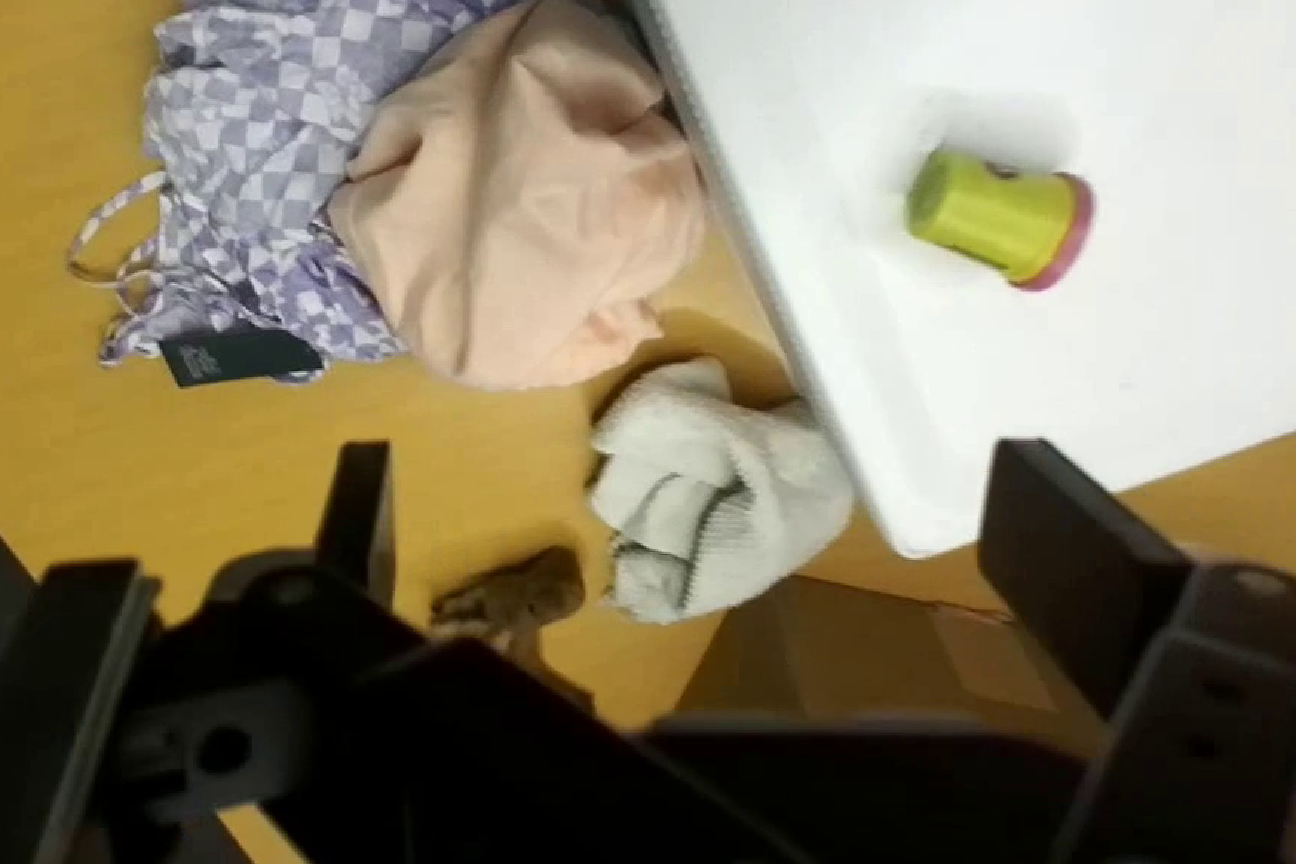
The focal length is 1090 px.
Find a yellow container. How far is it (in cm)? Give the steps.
Location: (986, 216)
Endpoints: (920, 170), (1080, 249)
Size in pixels = √((1080 - 920)² + (249 - 170)²) = 178 px
Physical size ≈ 6.9 cm
Depth = focal length · physical size / size in pixels = 1090 · 6.9 / 178 = 42.3 cm
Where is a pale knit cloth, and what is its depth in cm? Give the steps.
Location: (717, 486)
Endpoints: (693, 360), (744, 601)
Size in pixels = √((744 - 693)² + (601 - 360)²) = 246 px
Physical size ≈ 15.8 cm
Depth = focal length · physical size / size in pixels = 1090 · 15.8 / 246 = 70.0 cm
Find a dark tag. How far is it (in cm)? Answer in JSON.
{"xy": [242, 355], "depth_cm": 66.6}
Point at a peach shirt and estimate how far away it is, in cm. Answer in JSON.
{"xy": [523, 196], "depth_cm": 47.7}
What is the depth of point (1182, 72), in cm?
43.3
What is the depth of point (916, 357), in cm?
49.7
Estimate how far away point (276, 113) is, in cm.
54.5
